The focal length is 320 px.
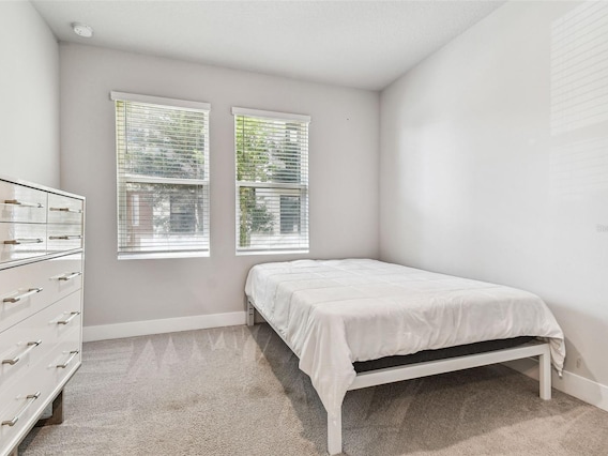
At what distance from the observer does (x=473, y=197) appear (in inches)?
102

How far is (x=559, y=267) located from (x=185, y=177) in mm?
2998

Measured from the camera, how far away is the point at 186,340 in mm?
2768

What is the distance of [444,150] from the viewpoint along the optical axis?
2875 mm

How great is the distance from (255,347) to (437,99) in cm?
273

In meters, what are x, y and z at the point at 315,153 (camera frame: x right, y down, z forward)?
(0.12, -0.83, 3.54)

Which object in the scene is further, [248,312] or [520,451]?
[248,312]

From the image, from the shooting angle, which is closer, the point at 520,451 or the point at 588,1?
the point at 520,451

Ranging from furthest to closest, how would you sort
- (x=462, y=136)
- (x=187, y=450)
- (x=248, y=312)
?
(x=248, y=312), (x=462, y=136), (x=187, y=450)

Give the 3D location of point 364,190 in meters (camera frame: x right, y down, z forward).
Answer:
(0.70, -0.45, 3.78)

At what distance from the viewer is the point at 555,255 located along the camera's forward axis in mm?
2054

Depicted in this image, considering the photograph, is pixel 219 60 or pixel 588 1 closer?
pixel 588 1

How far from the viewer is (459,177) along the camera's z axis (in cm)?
272

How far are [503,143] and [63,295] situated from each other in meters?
2.90

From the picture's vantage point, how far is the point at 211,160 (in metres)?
3.11

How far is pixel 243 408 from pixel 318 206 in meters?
2.24

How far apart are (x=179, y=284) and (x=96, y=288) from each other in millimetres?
695

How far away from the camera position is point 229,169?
317 centimetres

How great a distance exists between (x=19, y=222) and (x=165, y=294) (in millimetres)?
1980

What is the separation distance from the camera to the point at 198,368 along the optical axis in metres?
2.25

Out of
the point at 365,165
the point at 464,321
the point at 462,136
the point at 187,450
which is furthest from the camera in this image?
the point at 365,165

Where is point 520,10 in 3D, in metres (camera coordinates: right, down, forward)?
(1.47, -1.49, 2.23)

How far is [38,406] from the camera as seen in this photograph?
1.28m
